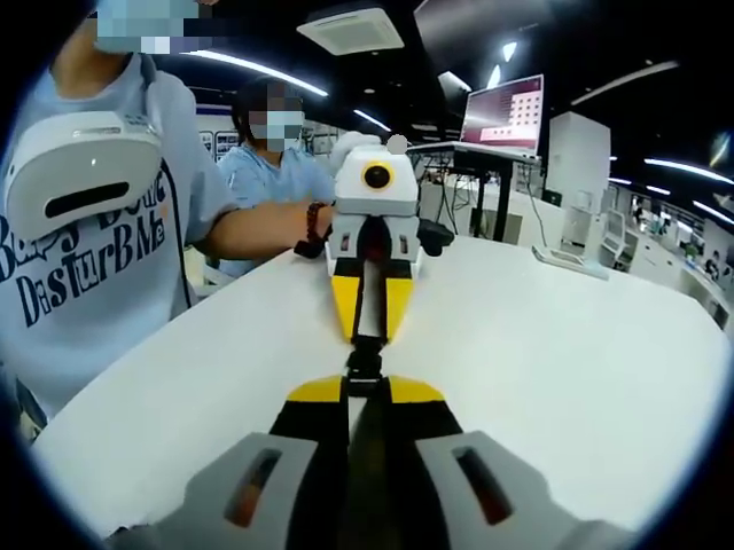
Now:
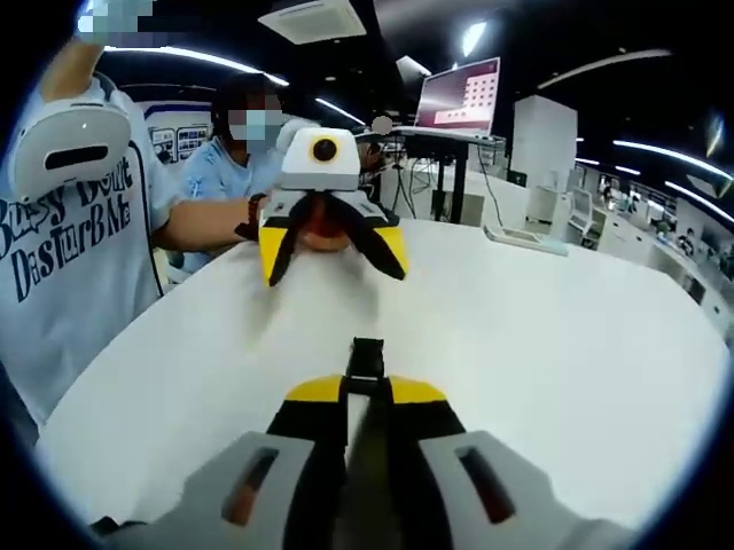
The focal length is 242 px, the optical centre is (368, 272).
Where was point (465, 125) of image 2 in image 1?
[511, 143]
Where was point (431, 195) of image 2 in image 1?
[470, 213]
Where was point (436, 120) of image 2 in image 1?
[482, 137]
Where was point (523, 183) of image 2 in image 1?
[558, 203]
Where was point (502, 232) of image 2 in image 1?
[550, 253]
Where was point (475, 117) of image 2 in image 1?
[521, 135]
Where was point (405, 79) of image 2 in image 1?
[447, 94]
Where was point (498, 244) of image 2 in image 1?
[545, 266]
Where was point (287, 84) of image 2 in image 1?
[325, 94]
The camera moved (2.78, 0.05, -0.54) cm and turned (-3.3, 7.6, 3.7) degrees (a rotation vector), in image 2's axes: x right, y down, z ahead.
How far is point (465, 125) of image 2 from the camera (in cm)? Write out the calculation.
Same point in image 1: (511, 143)
Lens distortion: too large to triangulate
Depth ≈ 50.1 cm
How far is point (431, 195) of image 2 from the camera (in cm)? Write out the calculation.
Same point in image 1: (470, 213)
Lens distortion: too large to triangulate
Depth ≈ 166.1 cm
